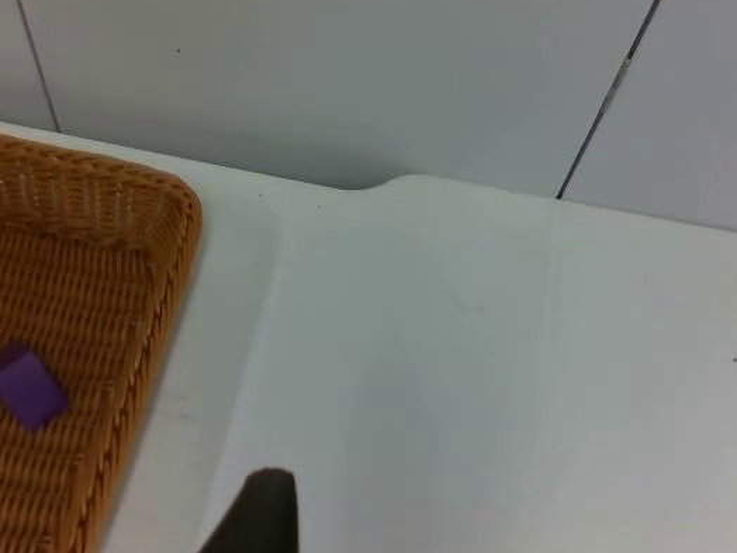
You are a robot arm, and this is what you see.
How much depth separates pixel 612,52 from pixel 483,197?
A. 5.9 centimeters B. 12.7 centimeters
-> B
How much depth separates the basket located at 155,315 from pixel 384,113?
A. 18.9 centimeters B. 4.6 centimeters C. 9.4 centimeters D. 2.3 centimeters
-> C
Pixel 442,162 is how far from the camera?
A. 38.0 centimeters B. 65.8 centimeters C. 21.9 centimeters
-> B
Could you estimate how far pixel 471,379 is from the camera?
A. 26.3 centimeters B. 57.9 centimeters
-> B
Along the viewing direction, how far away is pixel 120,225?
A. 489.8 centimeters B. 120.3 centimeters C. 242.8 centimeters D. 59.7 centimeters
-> D
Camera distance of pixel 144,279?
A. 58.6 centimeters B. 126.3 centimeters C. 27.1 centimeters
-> A
